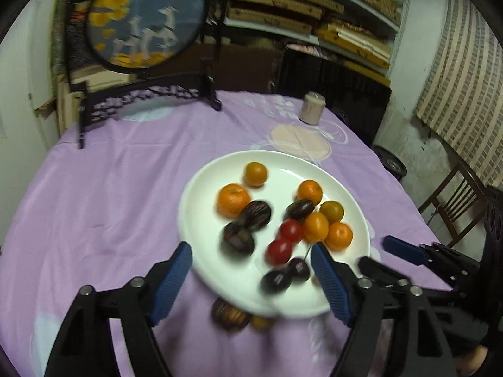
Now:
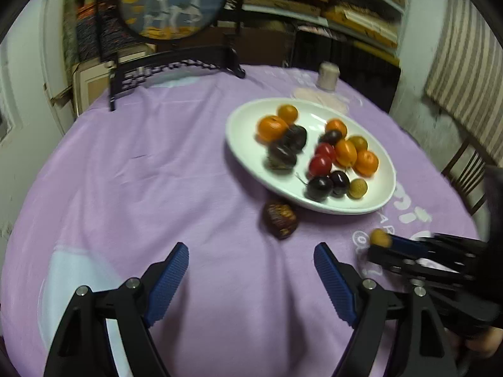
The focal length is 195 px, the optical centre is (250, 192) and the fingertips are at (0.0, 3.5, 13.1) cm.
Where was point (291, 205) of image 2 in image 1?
[239, 310]
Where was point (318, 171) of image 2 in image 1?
[276, 262]
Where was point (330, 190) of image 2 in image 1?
[289, 282]
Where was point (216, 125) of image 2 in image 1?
[175, 187]
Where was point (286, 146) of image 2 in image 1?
[244, 230]
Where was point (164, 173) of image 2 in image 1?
[120, 253]
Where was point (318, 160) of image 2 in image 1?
[279, 246]
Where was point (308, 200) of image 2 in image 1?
[258, 304]
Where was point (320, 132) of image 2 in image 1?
[291, 197]
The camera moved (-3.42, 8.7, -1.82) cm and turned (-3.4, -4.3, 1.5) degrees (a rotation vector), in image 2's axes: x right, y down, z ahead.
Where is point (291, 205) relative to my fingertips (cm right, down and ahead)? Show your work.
Match in image 1: (239, 310)
Lens distortion: too large to triangulate
Depth ≈ 19.4 cm
Right of the camera = (x - centre x) * depth / focal length = (291 - 250) * 19.4 / 195 = 4.1 cm
Down from the camera = (y - centre y) * depth / focal length = (205 - 192) * 19.4 / 195 = 1.3 cm
Offset = (right, down, depth) - fingertips = (4.1, 1.3, 19.4) - (0.0, 3.5, 13.1) = (4.1, -2.2, 6.3) cm
Between the fingers? no
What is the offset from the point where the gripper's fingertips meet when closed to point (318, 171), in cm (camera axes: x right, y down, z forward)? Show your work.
Match in image 1: (276, 262)
Lens distortion: small
Without the rotation = (276, 262) rotated by (3.4, 4.3, -1.5) degrees = (292, 249)
Parallax in y = 249 - 171 = 78 px
Pixels from centre = 249 - 192 = 57 px
Depth = (focal length * move down - pixels from centre * move ahead) / parallax = (195 * 8.7 - 57 * (-1.82)) / 78 = (1696.5 - (-103.74)) / 78 = 1800.24 / 78 = 23.1 cm
Right of the camera ≈ 8.4 cm
Down from the camera ≈ -2.6 cm
Offset = (right, down, depth) - fingertips = (8.4, -2.6, 23.1) - (0.0, 3.5, 13.1) = (8.4, -6.1, 10.0) cm
Between the fingers? no
